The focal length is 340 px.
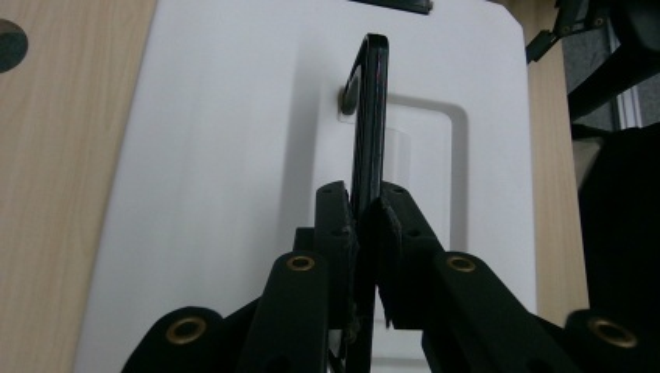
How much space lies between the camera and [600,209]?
394mm

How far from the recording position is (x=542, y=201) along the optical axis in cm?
31.3

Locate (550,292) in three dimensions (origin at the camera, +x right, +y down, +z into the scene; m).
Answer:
(0.195, 0.094, 0.297)

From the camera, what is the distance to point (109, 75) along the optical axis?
0.284 meters

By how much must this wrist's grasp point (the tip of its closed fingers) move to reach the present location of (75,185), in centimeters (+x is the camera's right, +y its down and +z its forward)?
(-20.9, -0.8, 14.9)

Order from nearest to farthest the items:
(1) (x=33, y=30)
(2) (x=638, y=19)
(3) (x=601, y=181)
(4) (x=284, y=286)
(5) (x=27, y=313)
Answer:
(4) (x=284, y=286) → (5) (x=27, y=313) → (1) (x=33, y=30) → (2) (x=638, y=19) → (3) (x=601, y=181)

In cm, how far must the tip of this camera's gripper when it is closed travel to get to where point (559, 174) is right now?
29.6

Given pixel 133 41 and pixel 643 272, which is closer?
pixel 133 41

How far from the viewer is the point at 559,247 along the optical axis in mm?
306

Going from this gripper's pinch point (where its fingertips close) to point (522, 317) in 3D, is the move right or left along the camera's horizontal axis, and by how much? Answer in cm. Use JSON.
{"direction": "right", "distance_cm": 2.3}

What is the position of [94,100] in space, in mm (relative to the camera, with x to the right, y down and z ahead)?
(-196, -72, 278)

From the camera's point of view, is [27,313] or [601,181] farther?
[601,181]

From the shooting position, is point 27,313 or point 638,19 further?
point 638,19

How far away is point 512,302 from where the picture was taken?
60mm

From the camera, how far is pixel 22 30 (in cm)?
28.3

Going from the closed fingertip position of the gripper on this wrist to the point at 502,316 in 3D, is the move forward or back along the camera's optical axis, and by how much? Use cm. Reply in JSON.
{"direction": "back", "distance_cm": 5.6}

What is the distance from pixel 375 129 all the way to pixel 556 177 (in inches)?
11.73

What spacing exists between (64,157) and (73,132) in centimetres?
2.1

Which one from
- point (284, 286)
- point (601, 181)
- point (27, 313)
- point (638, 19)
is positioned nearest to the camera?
point (284, 286)

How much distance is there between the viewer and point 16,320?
239 mm

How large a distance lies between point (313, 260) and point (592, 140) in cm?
53.1

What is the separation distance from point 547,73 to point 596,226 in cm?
18.9

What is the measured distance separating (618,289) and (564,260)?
116 millimetres

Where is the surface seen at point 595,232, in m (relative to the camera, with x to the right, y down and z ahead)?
(0.306, 0.053, 0.386)

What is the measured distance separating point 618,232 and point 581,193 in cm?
6.6

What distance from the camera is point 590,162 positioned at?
428 mm

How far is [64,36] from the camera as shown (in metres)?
0.285
